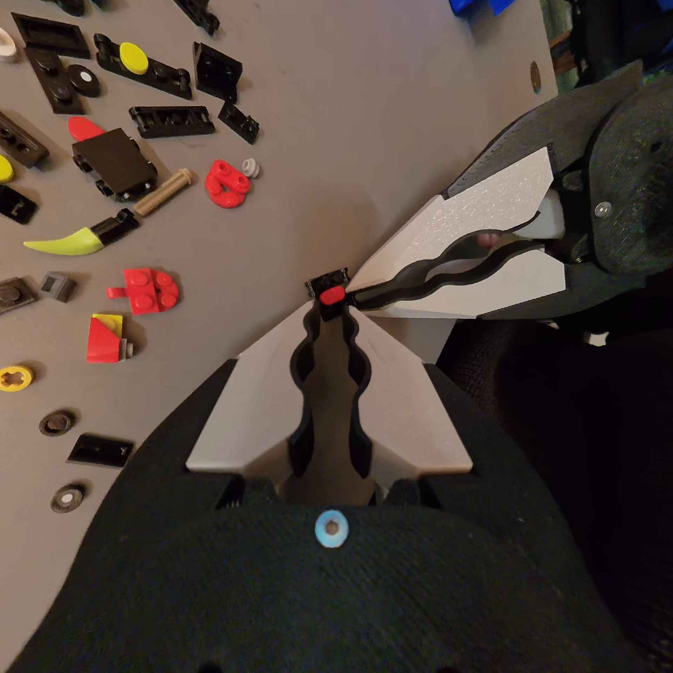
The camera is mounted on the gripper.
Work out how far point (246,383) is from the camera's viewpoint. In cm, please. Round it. Point (246,383) sits about 9 cm away.
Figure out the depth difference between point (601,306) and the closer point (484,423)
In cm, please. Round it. About 20 cm further away.
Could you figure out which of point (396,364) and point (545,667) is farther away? That's point (396,364).
